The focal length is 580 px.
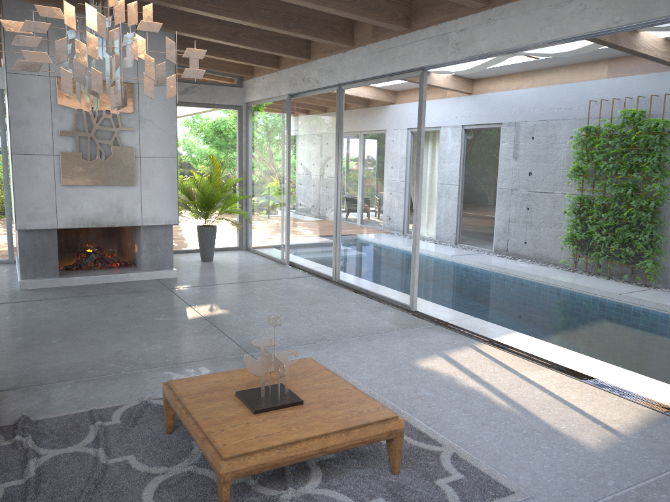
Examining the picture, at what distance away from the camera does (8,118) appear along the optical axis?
24.0 ft

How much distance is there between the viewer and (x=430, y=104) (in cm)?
1264

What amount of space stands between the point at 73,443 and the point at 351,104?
218 inches

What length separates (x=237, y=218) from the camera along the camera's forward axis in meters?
11.0

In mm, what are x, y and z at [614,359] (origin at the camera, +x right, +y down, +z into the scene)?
(2621, 1017, 5450)

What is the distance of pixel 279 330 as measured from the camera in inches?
233

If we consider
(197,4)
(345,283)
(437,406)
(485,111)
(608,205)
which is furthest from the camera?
(485,111)

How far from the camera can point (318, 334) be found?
579 cm

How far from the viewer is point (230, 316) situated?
641 cm

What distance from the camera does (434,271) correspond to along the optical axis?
9.63 metres

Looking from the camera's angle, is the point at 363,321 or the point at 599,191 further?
the point at 599,191

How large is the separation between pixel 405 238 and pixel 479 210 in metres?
5.28

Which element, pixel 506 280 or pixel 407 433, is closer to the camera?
pixel 407 433

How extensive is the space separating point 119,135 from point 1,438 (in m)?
5.06

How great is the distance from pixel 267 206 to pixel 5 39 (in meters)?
4.56

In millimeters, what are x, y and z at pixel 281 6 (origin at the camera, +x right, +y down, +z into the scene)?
(-625, -2829, 6718)

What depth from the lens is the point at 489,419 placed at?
13.0 feet

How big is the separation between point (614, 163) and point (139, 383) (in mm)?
7528

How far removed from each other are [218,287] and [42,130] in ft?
9.68

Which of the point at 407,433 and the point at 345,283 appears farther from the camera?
the point at 345,283

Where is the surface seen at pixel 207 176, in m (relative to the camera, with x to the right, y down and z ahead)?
(-2.33, -1.35, 10.58)

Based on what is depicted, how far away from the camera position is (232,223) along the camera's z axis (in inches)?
376

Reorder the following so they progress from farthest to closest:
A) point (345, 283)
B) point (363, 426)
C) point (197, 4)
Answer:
1. point (345, 283)
2. point (197, 4)
3. point (363, 426)
